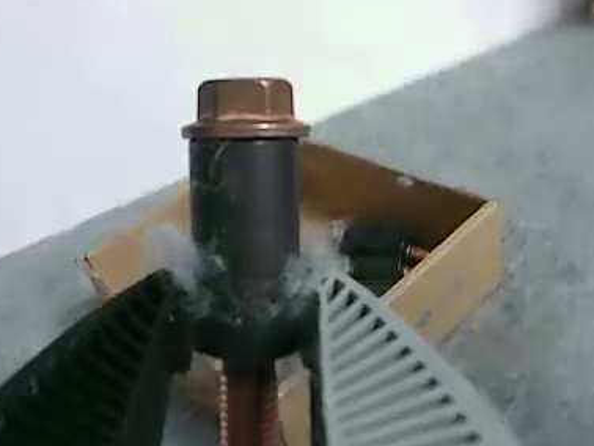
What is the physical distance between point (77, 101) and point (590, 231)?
0.32 m

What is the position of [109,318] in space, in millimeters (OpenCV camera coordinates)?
(-30, 15, 112)

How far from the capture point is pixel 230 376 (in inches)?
4.82

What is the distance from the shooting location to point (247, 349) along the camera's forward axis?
117 millimetres

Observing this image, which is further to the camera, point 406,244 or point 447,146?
point 447,146

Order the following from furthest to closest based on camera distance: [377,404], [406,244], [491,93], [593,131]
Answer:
[491,93] > [593,131] > [406,244] > [377,404]

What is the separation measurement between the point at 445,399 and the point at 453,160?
0.41 meters

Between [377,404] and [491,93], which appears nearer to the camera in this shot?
[377,404]

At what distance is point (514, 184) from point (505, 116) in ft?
0.31

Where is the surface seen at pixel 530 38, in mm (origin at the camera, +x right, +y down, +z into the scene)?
(204, -163, 637)

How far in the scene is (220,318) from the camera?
0.12 m

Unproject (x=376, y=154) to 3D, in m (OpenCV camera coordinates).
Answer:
(0.057, -0.050, 0.519)

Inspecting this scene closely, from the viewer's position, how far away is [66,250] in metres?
0.49

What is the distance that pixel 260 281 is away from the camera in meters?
0.12

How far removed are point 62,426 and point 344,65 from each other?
483mm

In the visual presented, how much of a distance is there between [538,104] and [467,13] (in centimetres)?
10.4

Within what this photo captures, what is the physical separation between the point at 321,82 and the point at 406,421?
47.0 centimetres

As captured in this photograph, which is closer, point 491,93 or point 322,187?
point 322,187

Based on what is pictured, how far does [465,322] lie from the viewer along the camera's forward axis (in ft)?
1.17

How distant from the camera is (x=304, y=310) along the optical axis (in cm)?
12.0

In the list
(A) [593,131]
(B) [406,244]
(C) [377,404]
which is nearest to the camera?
(C) [377,404]

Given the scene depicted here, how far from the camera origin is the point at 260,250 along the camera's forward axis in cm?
11.7

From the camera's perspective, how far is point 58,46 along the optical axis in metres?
0.43
